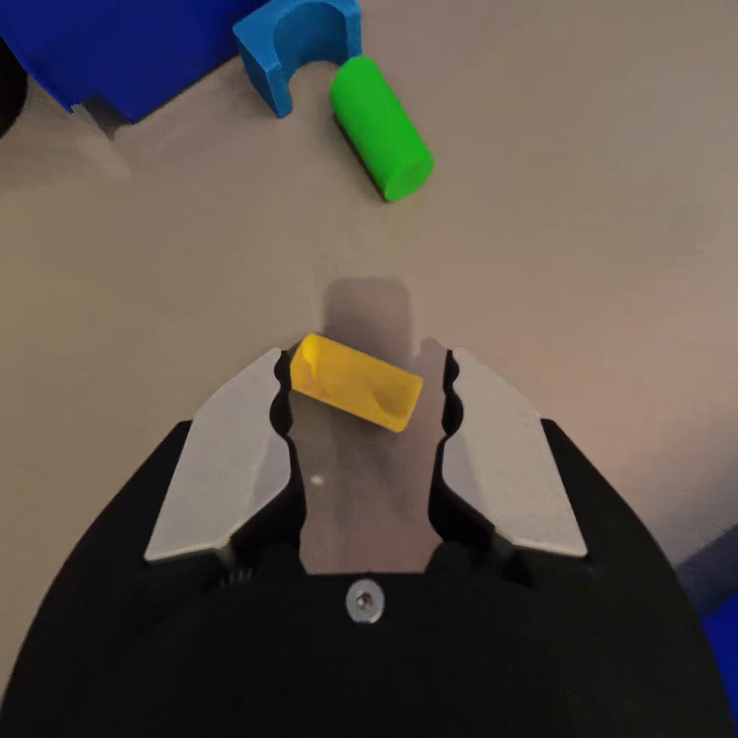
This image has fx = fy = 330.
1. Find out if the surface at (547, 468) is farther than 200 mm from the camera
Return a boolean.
False
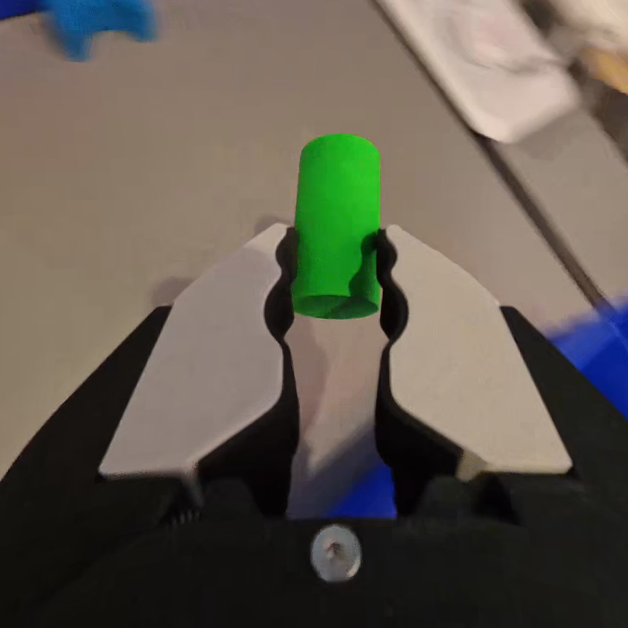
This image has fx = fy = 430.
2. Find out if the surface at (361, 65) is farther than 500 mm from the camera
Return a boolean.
False
